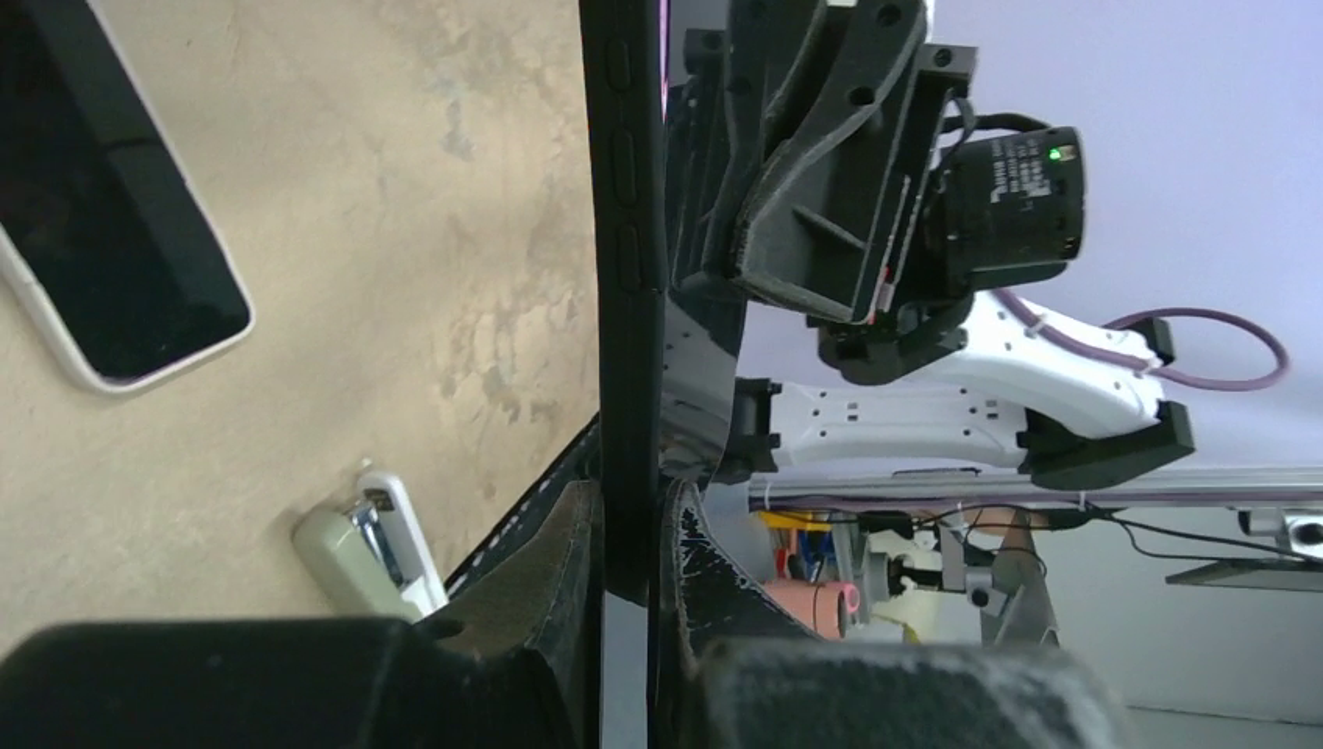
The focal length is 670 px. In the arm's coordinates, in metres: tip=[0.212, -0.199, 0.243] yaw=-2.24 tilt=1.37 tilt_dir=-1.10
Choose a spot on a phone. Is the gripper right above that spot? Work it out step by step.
Phone: at (117, 269)
Where the gripper would land: (73, 518)
Offset right in the picture ~ -0.011 m (as if seen from straight overhead; perspective puts the point's pixel right of the landing spot)
Offset up in the picture ~ 0.093 m
Picture right, in the arm's axes = (cos(yaw), sin(yaw)) = (cos(-2.24), sin(-2.24)) = (-0.620, -0.784)
Picture up, in the arm's axes = (-sin(yaw), cos(yaw)) = (0.784, -0.620)
Move = offset right * picture right + offset up * picture up = -0.011 * (-0.620, -0.784) + 0.093 * (0.784, -0.620) = (0.080, -0.049) m
Goal = tip + move = (0.212, -0.199) + (0.080, -0.049) = (0.292, -0.248) m
Length of the move = sqrt(0.080**2 + (-0.049)**2) = 0.094 m
Lined up (within 0.02 m)? 0.094 >= 0.02, so no
